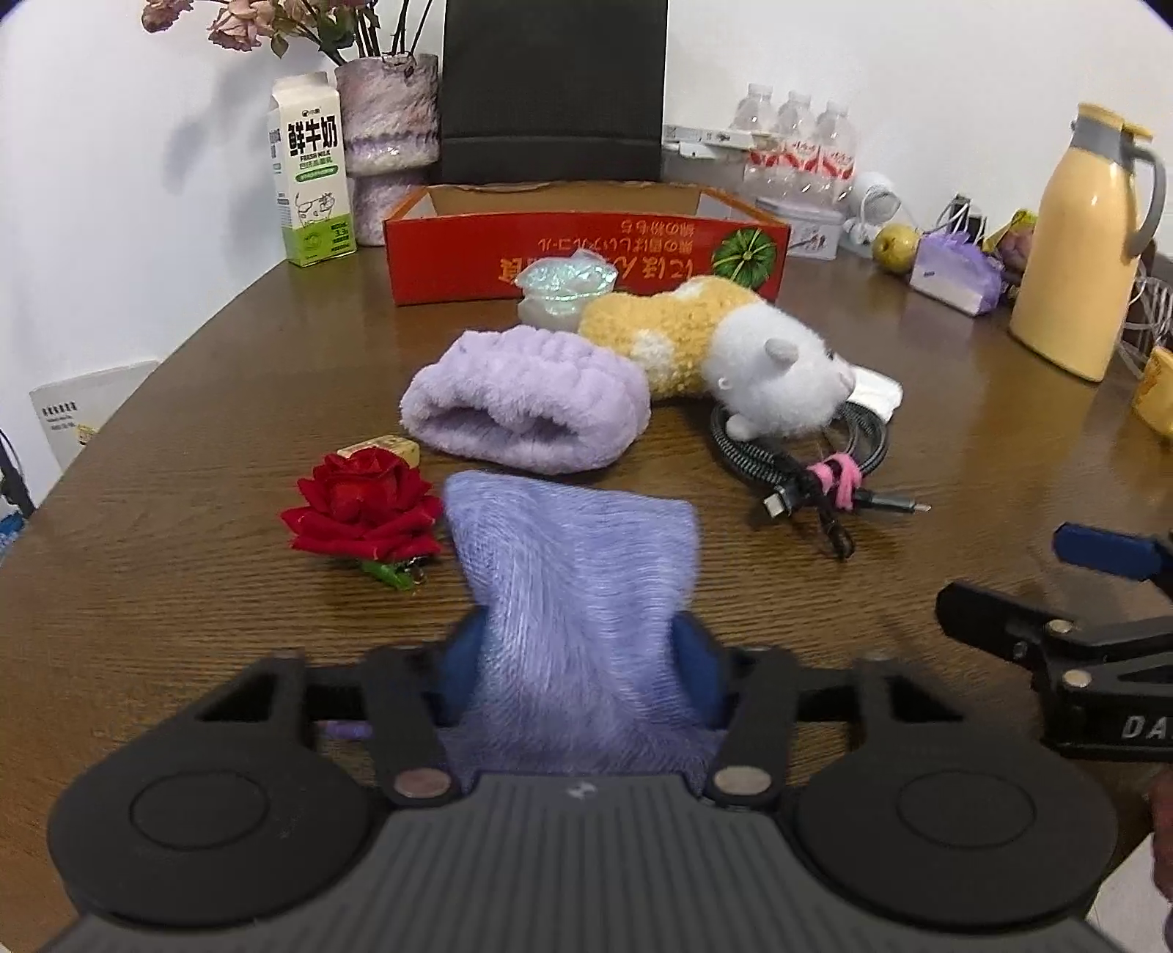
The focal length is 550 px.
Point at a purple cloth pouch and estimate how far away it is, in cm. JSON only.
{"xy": [527, 398], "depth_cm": 20.0}
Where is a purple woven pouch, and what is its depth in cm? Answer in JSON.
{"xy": [580, 577], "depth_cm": 17.1}
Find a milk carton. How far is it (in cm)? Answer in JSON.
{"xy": [303, 111], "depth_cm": 43.2}
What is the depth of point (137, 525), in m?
0.20
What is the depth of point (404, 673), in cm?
8.7
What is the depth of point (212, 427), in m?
0.27
